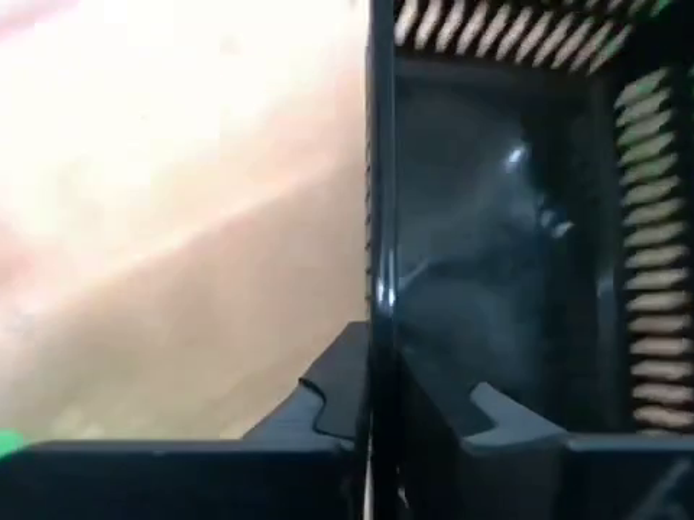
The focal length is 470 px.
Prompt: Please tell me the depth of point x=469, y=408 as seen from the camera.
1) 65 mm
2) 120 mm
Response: 1)

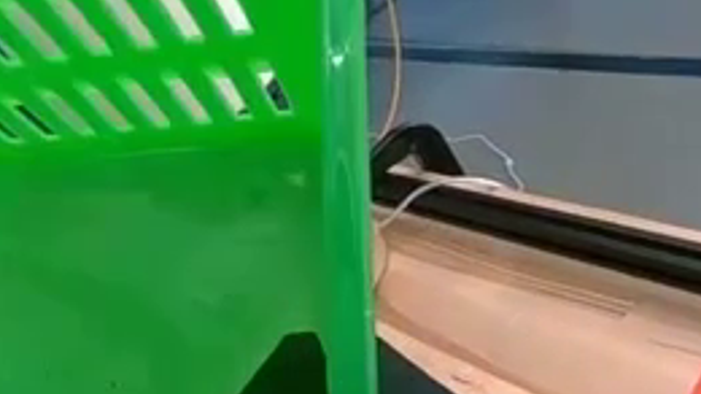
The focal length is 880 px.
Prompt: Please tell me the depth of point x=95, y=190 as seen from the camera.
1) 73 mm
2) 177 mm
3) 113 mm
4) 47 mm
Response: 2)

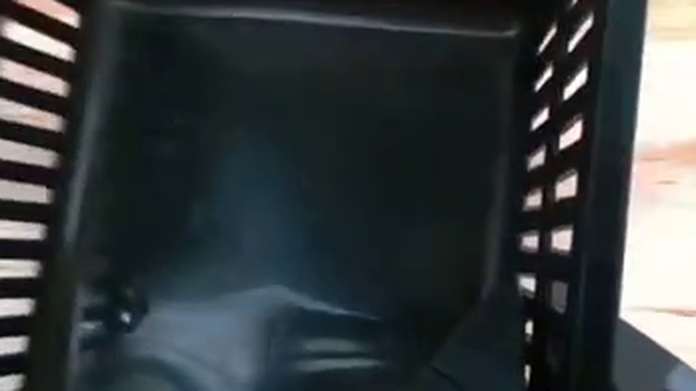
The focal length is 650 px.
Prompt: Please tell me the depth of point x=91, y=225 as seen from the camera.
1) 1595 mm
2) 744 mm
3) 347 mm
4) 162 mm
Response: 4)

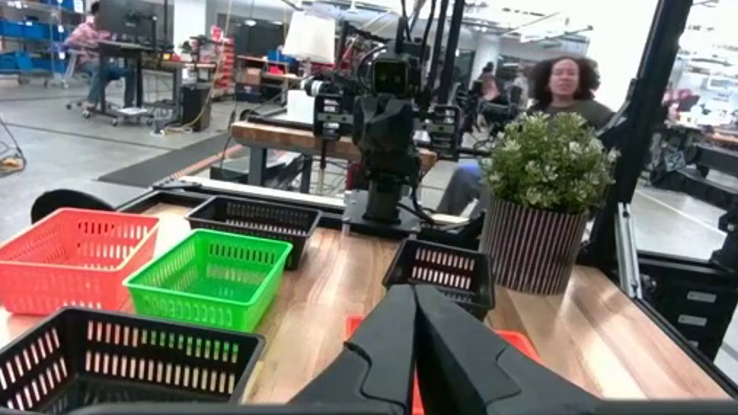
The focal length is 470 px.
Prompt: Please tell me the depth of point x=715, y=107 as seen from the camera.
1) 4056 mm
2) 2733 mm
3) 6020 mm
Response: 1)

